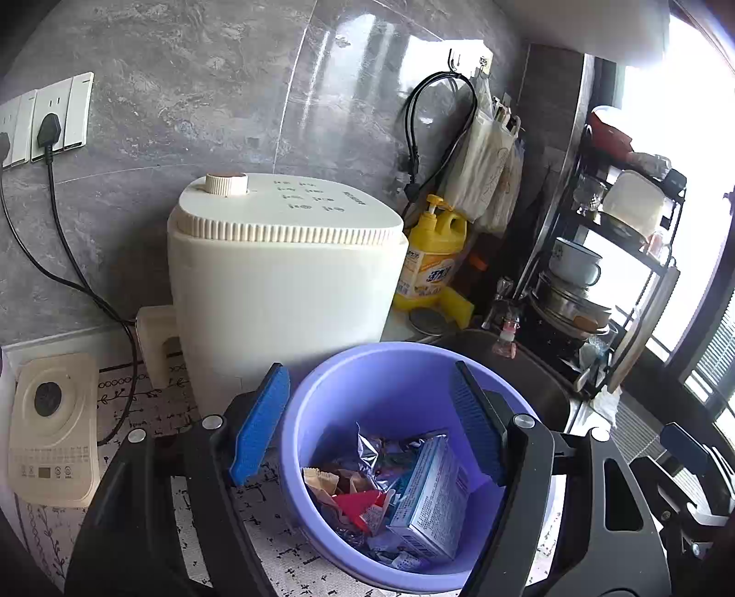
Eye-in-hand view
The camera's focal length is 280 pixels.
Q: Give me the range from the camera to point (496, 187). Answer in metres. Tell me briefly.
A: Seen from the camera, point (496, 187) lies at a depth of 0.549 meters.
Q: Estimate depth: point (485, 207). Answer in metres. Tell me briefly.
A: Measured from the camera, point (485, 207) is 0.537 meters away.
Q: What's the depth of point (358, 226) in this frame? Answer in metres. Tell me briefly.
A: Point (358, 226) has a depth from the camera of 0.185 meters.
